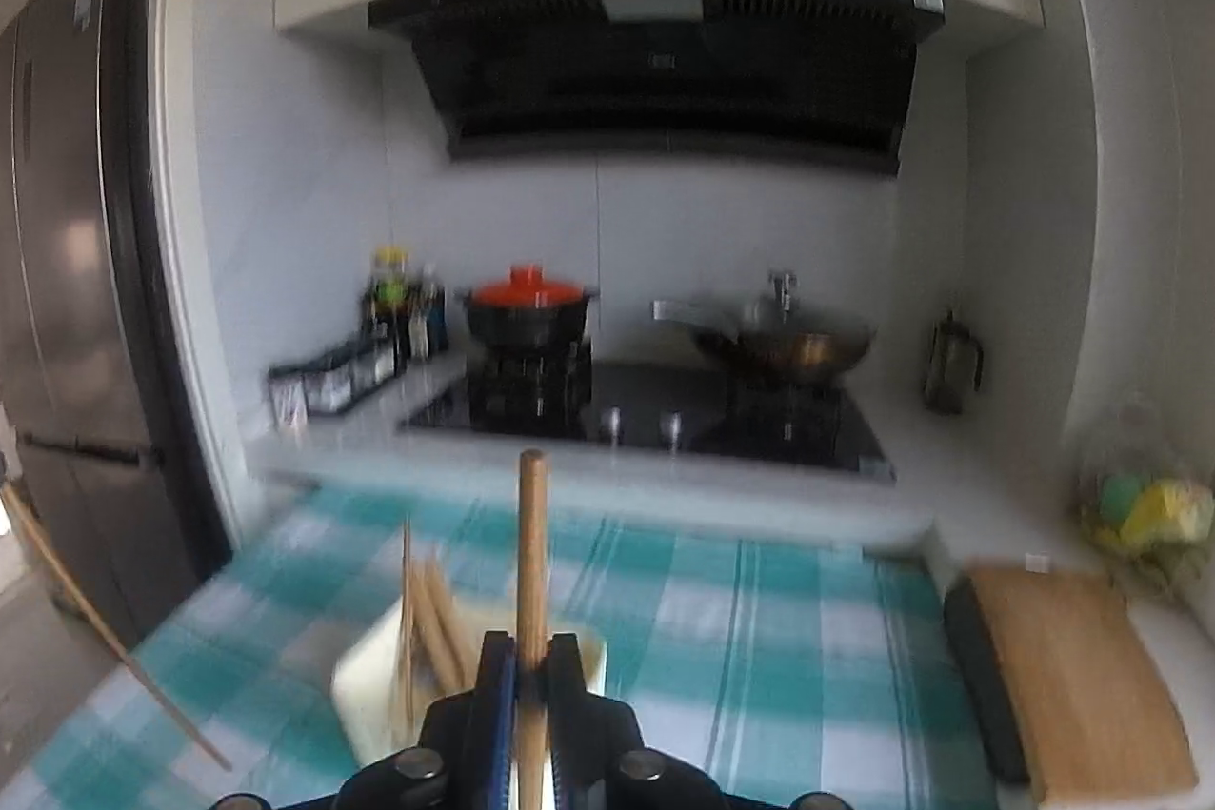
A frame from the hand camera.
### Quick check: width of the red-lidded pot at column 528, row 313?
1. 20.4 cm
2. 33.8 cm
1

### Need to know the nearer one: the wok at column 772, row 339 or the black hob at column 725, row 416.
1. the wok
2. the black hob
1

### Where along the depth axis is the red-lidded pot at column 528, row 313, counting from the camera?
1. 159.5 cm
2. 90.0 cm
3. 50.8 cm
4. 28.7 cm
2

